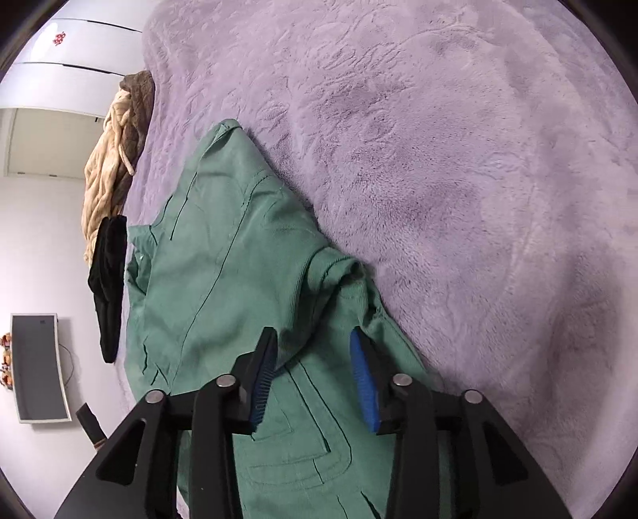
closer to camera (point [254, 416] vs point [148, 228]) = Point [254, 416]
farther from lens, point [197, 143] or point [112, 276] = Point [112, 276]
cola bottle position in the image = No cola bottle in view
